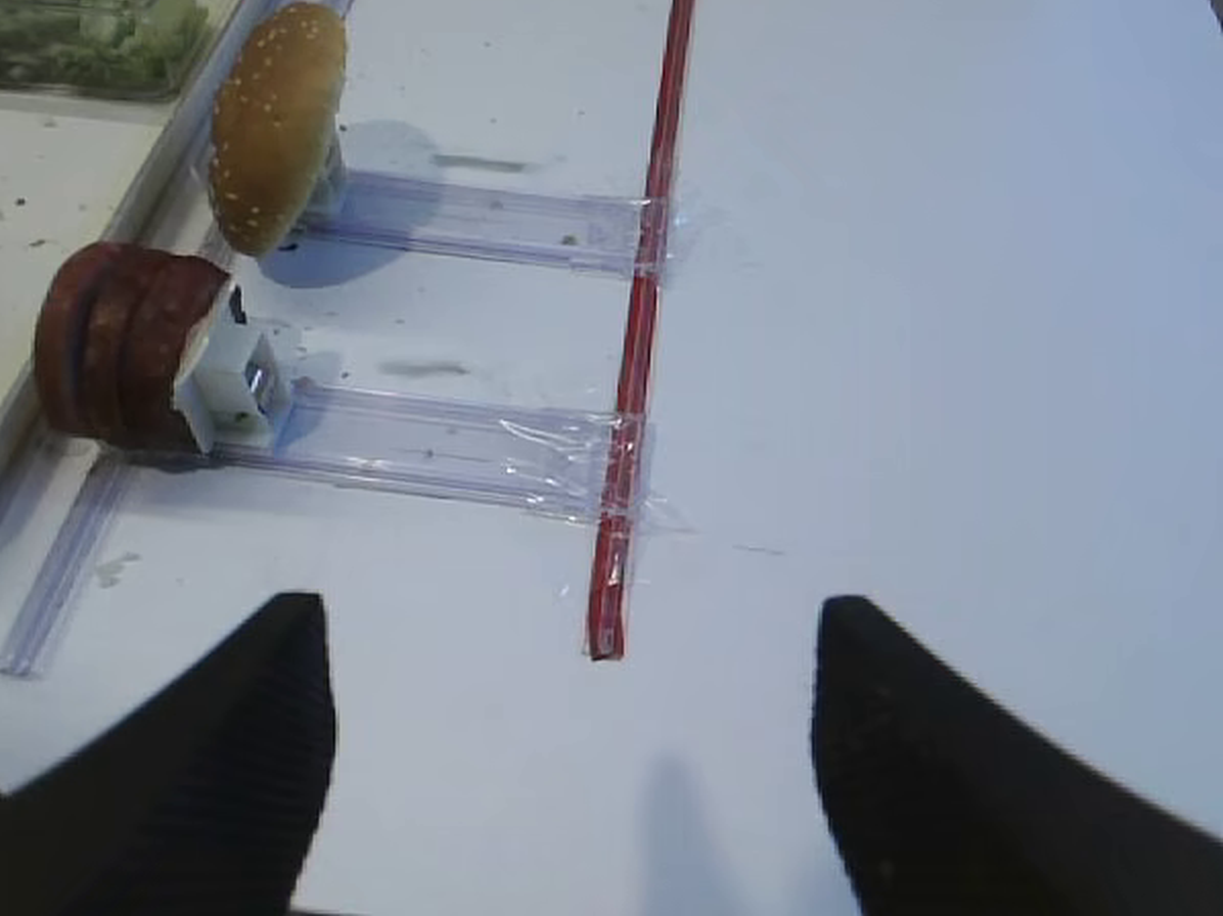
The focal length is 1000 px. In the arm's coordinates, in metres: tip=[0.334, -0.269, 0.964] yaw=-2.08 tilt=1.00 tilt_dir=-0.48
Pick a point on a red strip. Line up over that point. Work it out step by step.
Red strip: at (643, 311)
Spot straight below the gripper: (602, 906)
Error right in the image ~ 0.020 m
Error up in the image ~ 0.202 m
Image right, in the arm's axes = (cos(yaw), sin(yaw)) = (cos(-2.08), sin(-2.08)) = (-0.487, -0.873)
Image up, in the arm's axes = (-sin(yaw), cos(yaw)) = (0.873, -0.487)
Move = error right * image right + error up * image up = 0.020 * (-0.487, -0.873) + 0.202 * (0.873, -0.487) = (0.167, -0.116) m
Goal = tip + move = (0.334, -0.269) + (0.167, -0.116) = (0.501, -0.385) m
Distance to move = sqrt(0.167**2 + (-0.116)**2) = 0.203 m
Already lined up (within 0.02 m)? 0.203 >= 0.02, so no
